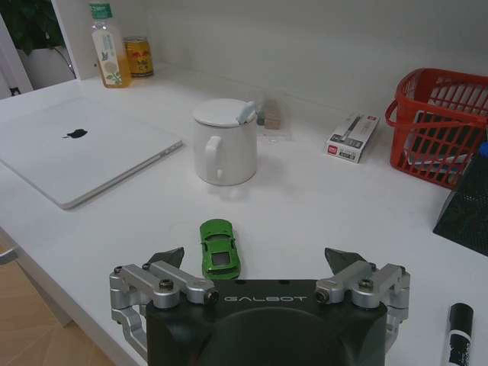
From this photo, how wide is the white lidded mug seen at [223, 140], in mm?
87 mm
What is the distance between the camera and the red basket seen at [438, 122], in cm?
36.5 cm
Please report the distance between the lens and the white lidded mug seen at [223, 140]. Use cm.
37.6 cm
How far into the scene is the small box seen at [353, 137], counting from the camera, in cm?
49.2 cm
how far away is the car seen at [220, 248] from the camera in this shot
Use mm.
303 mm
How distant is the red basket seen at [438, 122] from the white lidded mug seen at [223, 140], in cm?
26.6 cm
